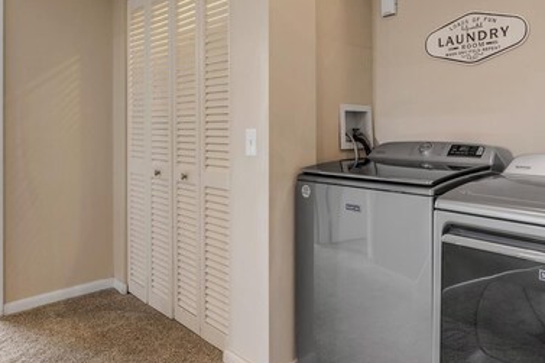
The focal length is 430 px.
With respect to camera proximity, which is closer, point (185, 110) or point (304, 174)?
point (304, 174)

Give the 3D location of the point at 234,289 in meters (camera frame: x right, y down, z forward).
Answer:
(-0.18, 0.53, 2.24)

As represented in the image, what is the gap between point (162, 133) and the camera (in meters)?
2.77

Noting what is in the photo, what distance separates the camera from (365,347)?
6.02 ft

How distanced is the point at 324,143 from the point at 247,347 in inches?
41.7

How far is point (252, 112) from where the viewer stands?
6.65 ft

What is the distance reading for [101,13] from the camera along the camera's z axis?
3170 mm

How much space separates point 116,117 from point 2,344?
5.06ft

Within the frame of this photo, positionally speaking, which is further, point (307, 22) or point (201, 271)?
point (201, 271)

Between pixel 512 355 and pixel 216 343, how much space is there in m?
1.54

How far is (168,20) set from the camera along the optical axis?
2.63 m

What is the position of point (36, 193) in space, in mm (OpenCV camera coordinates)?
(-1557, 59, 3031)

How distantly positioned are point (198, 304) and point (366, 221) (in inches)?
49.1

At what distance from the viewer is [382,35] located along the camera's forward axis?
7.82ft

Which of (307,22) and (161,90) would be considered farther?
(161,90)

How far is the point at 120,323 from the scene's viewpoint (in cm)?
280

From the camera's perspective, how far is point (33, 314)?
295cm

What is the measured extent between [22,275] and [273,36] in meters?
2.32

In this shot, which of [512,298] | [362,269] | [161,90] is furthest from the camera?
[161,90]

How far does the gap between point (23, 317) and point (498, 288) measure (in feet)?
9.07

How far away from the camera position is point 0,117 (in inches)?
111

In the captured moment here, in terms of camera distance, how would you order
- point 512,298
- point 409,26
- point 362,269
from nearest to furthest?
point 512,298 < point 362,269 < point 409,26

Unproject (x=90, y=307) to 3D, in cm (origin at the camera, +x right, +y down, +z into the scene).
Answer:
(-118, 80, 304)
